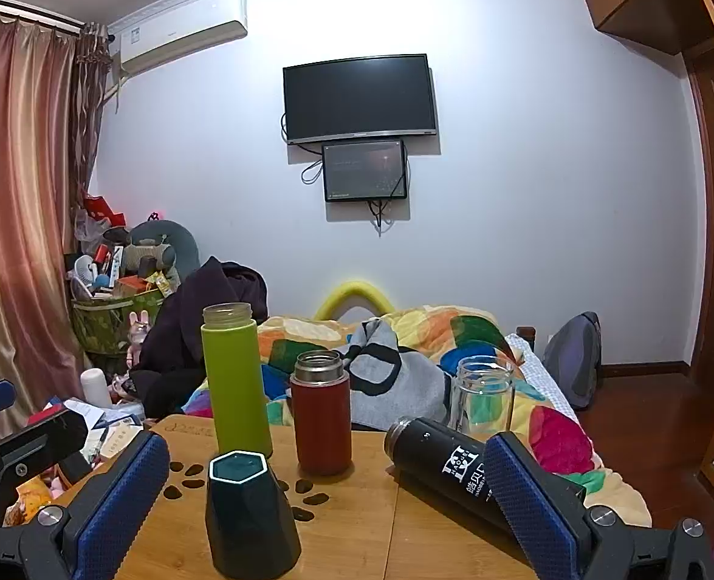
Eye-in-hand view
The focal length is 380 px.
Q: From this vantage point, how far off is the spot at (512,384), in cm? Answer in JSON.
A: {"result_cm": 35.6}
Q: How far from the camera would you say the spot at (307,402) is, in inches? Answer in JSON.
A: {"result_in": 14.1}
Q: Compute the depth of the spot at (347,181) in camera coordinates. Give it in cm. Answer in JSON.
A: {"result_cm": 180.1}
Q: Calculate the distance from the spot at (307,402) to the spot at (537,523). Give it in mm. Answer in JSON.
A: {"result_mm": 305}
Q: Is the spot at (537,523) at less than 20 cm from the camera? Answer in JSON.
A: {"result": true}
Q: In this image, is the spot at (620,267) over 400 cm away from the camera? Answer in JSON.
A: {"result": false}
